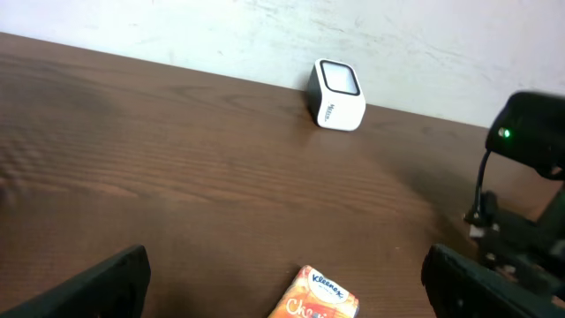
- Looking down the gripper's axis, how far ahead of the tips is the white barcode scanner? Roughly is fine.
- 41 cm.
- How far left/right, up/down and in/out from the fingertips is the orange Kleenex pack? Roughly is fine.
- Right 3 cm, down 13 cm and forward 9 cm.
- distance left right from fingers to the white barcode scanner? Roughly is fine.
- Right 9 cm.
